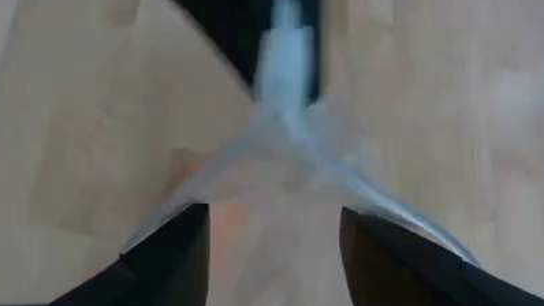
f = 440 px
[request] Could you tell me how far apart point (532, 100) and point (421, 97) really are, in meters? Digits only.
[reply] 0.112
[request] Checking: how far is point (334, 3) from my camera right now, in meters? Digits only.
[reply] 0.387
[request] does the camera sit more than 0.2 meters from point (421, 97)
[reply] Yep.
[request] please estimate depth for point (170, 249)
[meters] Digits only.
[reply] 0.077
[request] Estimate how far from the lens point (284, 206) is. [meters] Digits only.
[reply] 0.309
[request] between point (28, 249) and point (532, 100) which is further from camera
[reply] point (532, 100)
